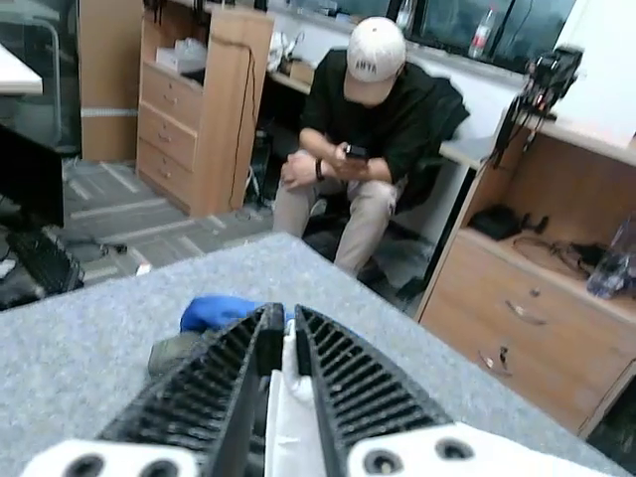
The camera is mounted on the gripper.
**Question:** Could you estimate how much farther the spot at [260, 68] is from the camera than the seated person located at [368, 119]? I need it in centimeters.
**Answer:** The spot at [260, 68] is farther by 66cm.

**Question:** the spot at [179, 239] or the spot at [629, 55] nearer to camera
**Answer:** Going with the spot at [629, 55].

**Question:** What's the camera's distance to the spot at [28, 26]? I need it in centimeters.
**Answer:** 211cm, roughly.

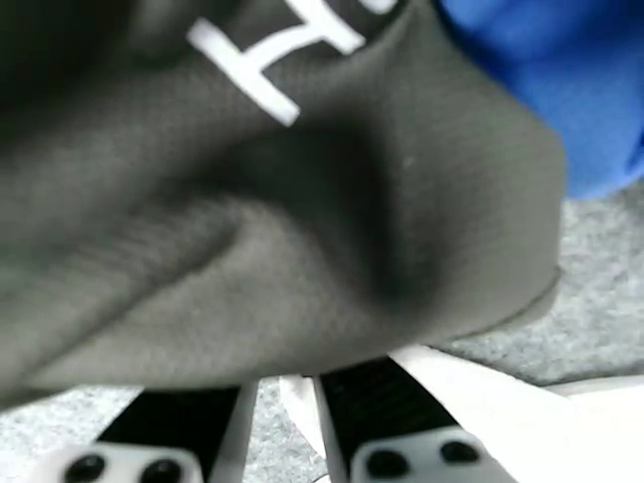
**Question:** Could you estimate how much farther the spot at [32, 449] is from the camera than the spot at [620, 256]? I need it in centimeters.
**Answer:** The spot at [32, 449] is farther by 5cm.

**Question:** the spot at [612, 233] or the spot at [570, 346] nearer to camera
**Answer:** Going with the spot at [612, 233].

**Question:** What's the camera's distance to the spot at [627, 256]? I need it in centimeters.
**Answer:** 10cm, roughly.

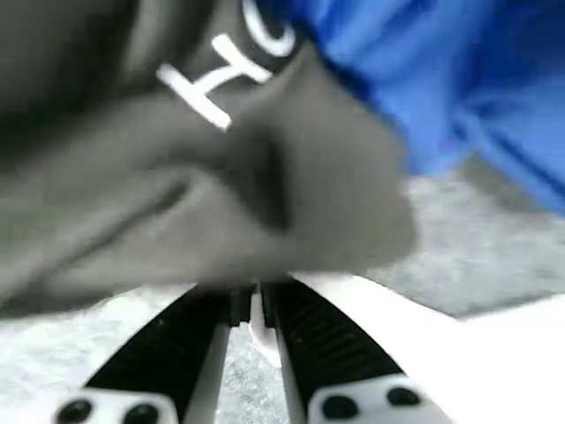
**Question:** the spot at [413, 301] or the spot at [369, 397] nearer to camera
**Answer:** Going with the spot at [369, 397].

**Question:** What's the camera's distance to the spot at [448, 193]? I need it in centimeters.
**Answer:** 13cm, roughly.

